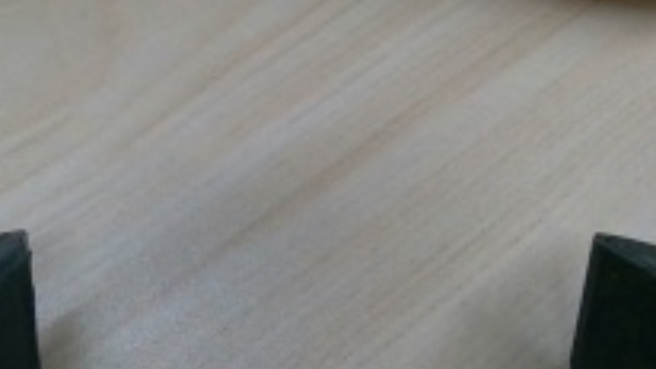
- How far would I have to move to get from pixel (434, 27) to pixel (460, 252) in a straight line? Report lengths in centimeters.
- about 5.3 centimetres
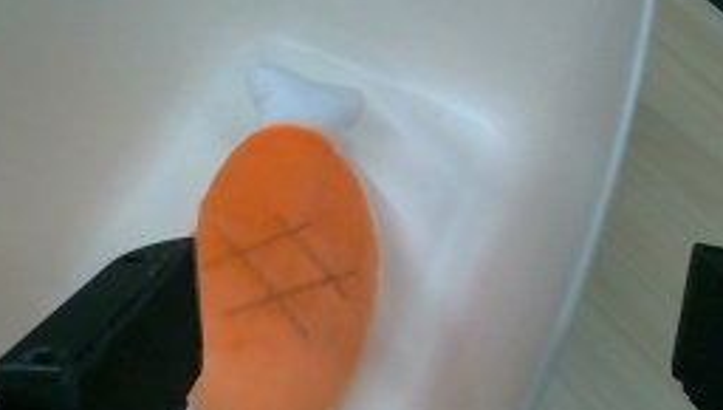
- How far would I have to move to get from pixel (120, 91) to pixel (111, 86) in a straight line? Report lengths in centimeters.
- about 0.6 centimetres
